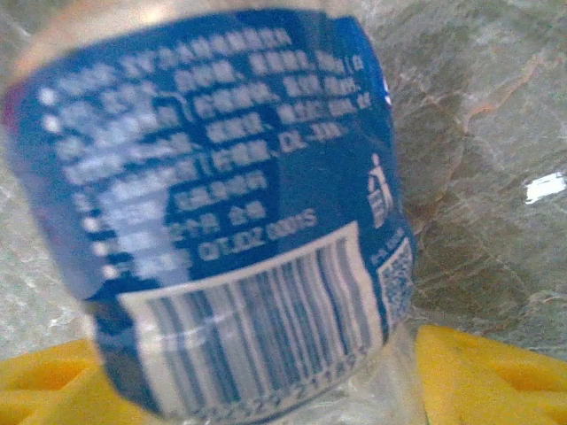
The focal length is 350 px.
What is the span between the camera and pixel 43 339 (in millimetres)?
167

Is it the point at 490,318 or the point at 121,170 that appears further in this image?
the point at 490,318

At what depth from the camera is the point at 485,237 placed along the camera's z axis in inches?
3.47

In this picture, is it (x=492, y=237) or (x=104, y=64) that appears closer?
(x=104, y=64)

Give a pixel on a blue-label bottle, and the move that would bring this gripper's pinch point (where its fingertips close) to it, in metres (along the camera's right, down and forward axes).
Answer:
(221, 195), offset (-0.009, -0.037, -0.045)

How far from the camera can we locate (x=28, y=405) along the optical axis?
5.7 cm

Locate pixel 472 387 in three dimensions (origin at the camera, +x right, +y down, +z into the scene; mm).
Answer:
(35, 34, 66)

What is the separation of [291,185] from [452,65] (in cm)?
5.0

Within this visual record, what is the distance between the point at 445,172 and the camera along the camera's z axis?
8.5cm

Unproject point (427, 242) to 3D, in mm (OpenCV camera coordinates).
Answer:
(38, 9, 93)

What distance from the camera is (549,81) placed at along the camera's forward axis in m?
0.072

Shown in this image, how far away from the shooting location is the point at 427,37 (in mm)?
75

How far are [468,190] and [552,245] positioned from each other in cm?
2.4

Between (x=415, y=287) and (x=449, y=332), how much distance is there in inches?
0.68

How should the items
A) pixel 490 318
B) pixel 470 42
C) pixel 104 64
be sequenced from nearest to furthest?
pixel 104 64, pixel 470 42, pixel 490 318

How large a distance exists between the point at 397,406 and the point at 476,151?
0.090 m

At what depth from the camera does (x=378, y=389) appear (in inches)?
4.61

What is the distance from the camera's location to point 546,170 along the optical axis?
3.09 inches
